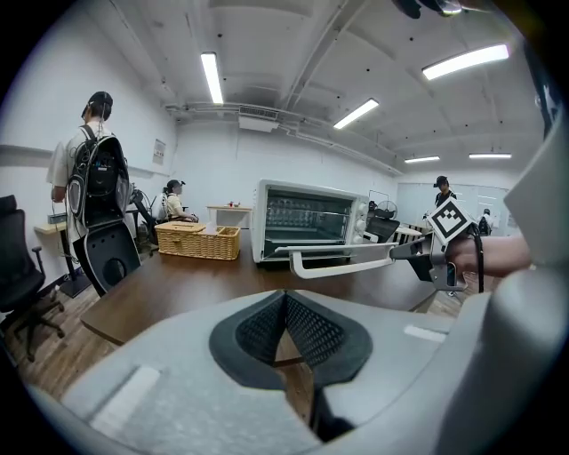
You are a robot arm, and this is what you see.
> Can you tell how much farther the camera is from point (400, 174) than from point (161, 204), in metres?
2.9 m
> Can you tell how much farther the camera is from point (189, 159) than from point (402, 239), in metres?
1.1 m
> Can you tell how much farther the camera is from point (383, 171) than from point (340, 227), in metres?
4.0 m
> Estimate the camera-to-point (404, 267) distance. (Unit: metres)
0.5 m
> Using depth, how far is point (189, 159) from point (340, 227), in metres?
4.1 m
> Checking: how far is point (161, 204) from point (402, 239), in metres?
3.9 m
